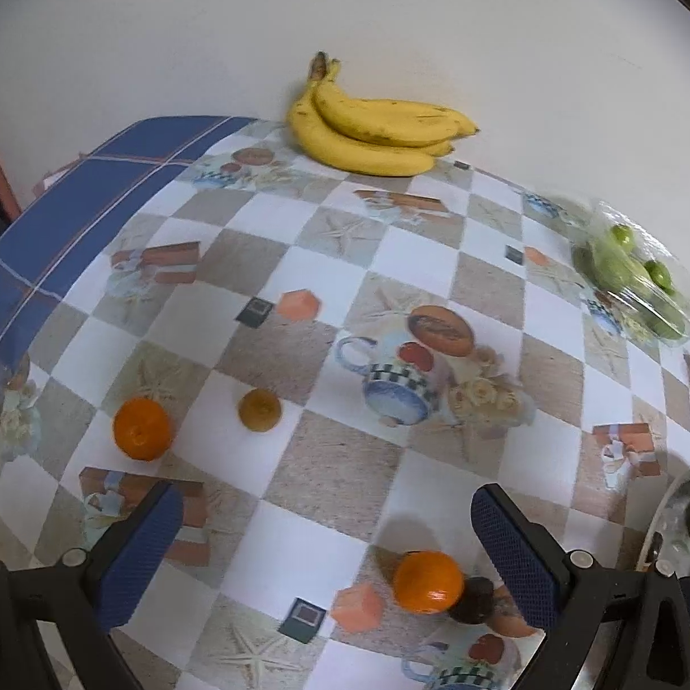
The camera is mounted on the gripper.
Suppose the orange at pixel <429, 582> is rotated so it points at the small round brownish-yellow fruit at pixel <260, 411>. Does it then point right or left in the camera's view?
left
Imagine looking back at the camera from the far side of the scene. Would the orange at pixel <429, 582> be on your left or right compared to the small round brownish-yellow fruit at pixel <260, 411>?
left
